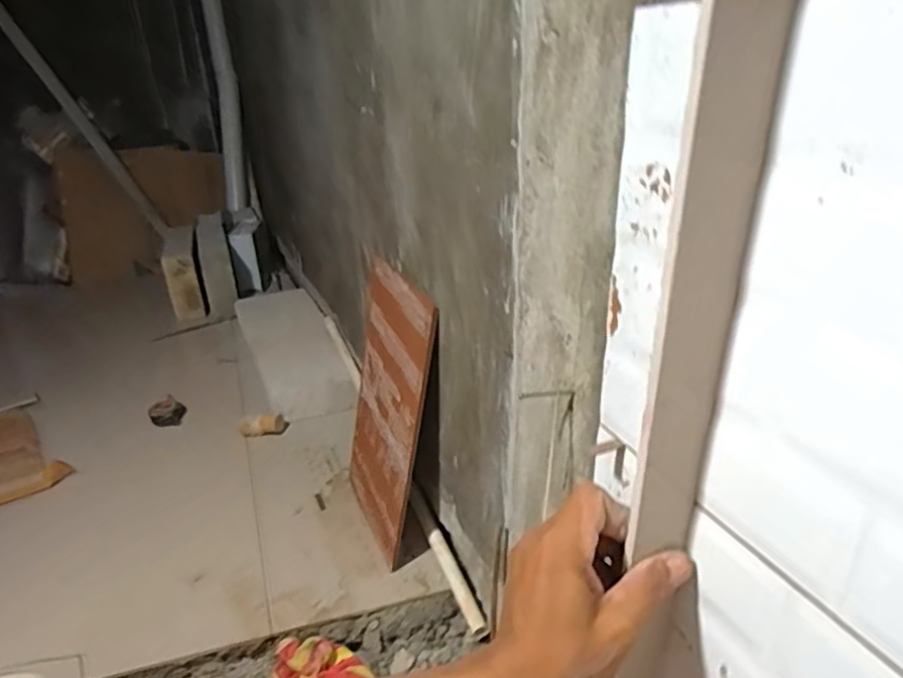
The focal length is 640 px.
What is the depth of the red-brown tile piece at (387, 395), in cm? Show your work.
Endpoints: (407, 278), (381, 552)
Real span ≈ 40.5 cm
Span in the image = √((407 - 381)² + (552 - 278)²) = 275 px
Depth = focal length · real span / span in the image = 640 · 40.5 / 275 = 94.3 cm
